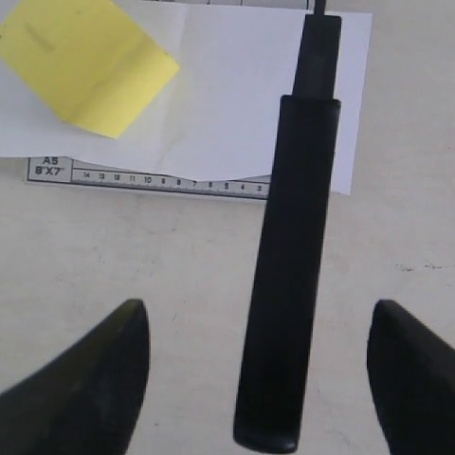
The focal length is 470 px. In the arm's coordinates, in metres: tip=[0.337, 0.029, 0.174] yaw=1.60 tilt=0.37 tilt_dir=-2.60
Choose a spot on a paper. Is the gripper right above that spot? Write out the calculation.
Paper: at (81, 54)
Spot straight below the gripper: (263, 328)
Offset right in the image ≈ -0.110 m
Offset up in the image ≈ 0.105 m
Image right, in the arm's axes = (cos(yaw), sin(yaw)) = (cos(1.60), sin(1.60)) = (-0.029, 1.000)
Image up, in the arm's axes = (-sin(yaw), cos(yaw)) = (-1.000, -0.029)
Move = offset right × image right + offset up × image up = -0.110 × (-0.029, 1.000) + 0.105 × (-1.000, -0.029) = (-0.102, -0.113) m
Target = tip + move = (0.337, 0.029) + (-0.102, -0.113) = (0.235, -0.084) m
Length of the move = √((-0.102)² + (-0.113)²) = 0.152 m
Lined up (within 0.02 m)? 0.152 ≥ 0.02, so no
